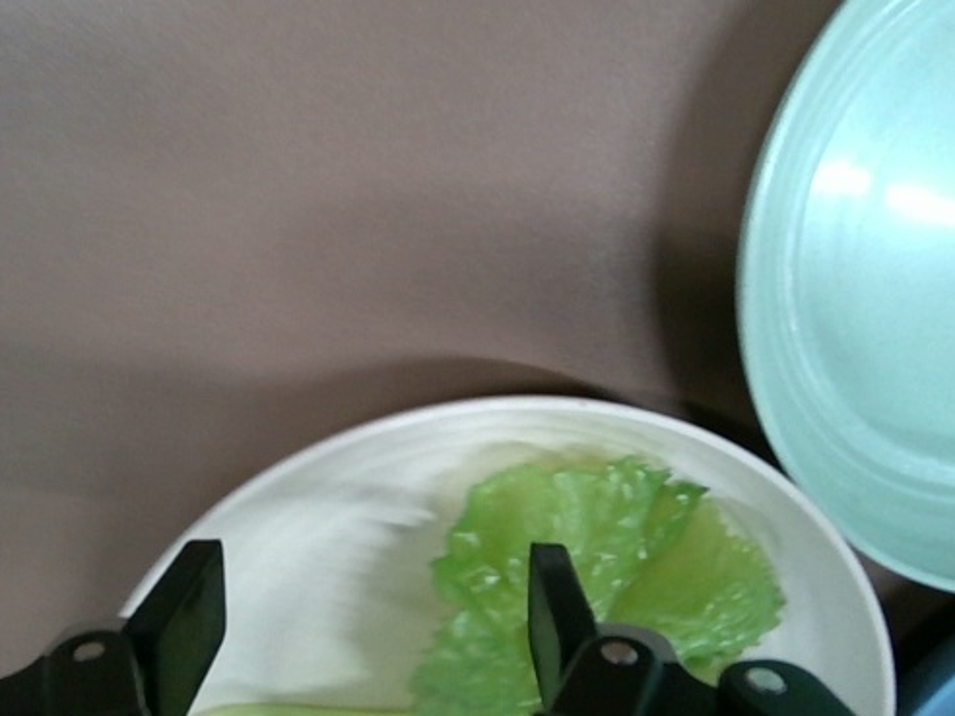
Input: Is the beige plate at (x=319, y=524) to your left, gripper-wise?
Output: yes
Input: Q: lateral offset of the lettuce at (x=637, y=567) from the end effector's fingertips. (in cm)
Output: right: 6.7
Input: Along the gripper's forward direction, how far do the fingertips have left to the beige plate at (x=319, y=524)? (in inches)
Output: 1.4
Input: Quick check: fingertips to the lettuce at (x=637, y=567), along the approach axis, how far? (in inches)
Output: 1.3
